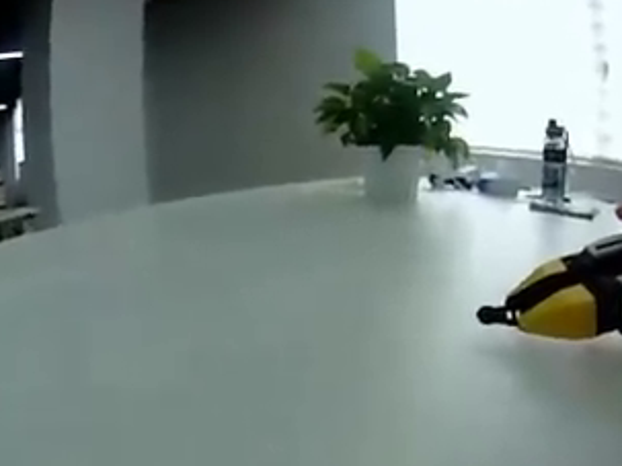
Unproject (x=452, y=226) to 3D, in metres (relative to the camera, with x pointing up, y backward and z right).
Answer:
(0.015, -0.647, 0.218)

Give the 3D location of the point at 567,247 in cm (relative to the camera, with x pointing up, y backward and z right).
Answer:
(-0.5, -52.2, 35.1)

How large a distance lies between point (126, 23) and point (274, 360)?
3.79 metres

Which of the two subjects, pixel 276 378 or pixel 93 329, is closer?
pixel 276 378

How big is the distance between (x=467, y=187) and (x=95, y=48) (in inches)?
118.93

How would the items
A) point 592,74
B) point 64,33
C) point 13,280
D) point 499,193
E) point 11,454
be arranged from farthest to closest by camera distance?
point 64,33 → point 592,74 → point 499,193 → point 13,280 → point 11,454

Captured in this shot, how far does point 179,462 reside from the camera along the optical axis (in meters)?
0.15

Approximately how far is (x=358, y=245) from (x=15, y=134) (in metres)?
5.17

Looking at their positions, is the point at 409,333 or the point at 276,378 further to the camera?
the point at 409,333

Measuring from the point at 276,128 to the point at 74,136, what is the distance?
150.6cm

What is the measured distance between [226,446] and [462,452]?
3.84 inches

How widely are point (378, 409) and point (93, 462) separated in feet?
0.42

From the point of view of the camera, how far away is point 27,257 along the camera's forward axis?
0.58 metres

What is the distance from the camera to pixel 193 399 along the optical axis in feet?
0.64

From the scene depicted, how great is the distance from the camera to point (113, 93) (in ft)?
10.30

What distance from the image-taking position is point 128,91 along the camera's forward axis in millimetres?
3249

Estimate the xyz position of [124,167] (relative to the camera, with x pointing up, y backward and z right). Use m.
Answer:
(0.580, -3.261, -1.491)

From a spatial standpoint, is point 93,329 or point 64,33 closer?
point 93,329

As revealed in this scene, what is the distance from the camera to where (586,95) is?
6.391ft

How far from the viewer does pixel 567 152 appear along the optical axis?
3.593 feet

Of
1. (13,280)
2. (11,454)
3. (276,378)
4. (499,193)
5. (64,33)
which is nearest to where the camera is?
(11,454)

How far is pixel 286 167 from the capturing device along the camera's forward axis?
305.1 cm

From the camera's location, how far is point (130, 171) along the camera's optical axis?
10.890ft
